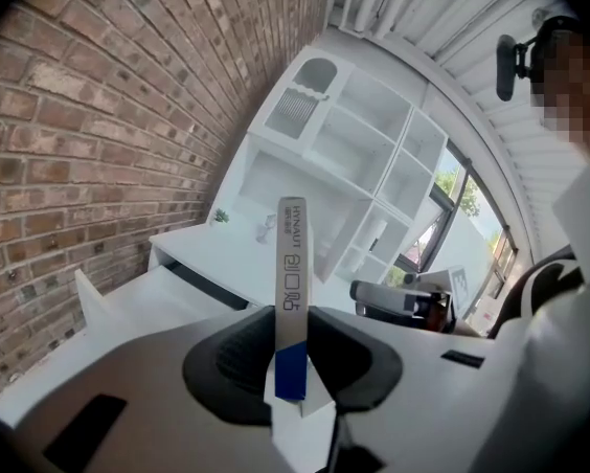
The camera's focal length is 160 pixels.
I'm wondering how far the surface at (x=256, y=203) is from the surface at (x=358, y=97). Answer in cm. Just about 97.7 centimeters.
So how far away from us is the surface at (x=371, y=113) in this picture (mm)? Somewhere near 835 millimeters.
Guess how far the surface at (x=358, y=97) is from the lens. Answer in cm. That's 77.6 centimeters.
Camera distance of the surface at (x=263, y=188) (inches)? Maybe 39.0 inches.
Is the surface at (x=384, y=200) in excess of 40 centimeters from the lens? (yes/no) yes
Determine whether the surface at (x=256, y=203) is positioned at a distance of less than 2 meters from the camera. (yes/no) yes
